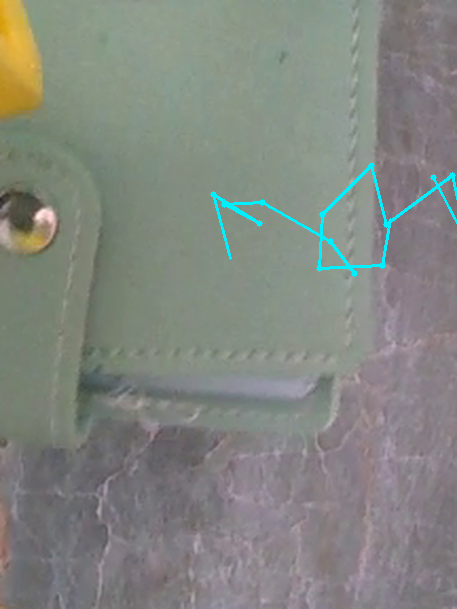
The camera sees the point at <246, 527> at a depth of 25.0 cm.
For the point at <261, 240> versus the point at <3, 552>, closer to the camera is the point at <261, 240>.
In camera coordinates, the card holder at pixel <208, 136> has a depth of 12.2 cm.
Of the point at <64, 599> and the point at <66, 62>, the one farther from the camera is the point at <64, 599>.
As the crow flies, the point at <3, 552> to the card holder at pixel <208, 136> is 16.6 cm.
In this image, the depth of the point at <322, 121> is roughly 11.9 cm.
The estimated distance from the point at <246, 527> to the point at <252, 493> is 1.1 cm.
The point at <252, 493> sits 25.4 cm from the camera.
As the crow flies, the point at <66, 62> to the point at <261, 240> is 3.8 cm.
